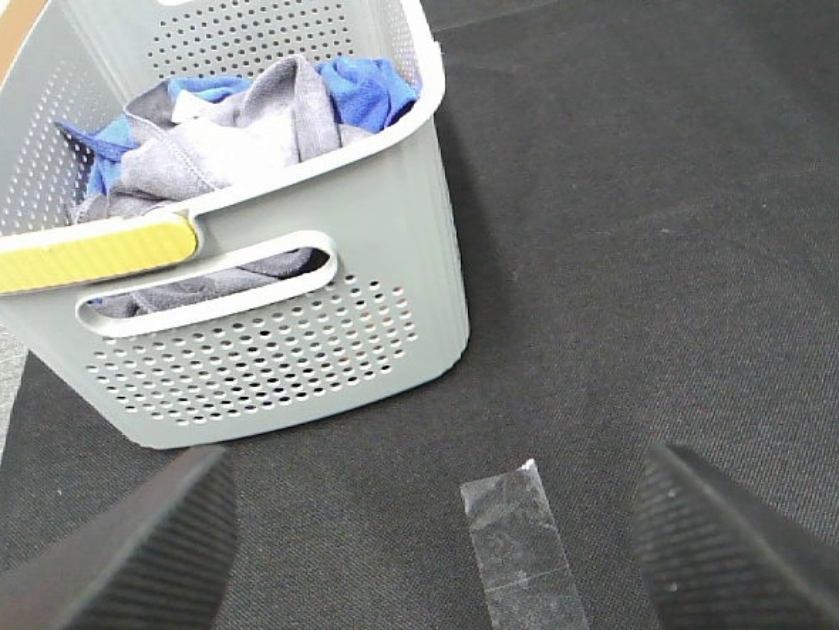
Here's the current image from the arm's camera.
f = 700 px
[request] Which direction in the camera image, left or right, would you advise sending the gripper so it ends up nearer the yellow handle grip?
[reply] left
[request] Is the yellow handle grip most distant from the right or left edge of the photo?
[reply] right
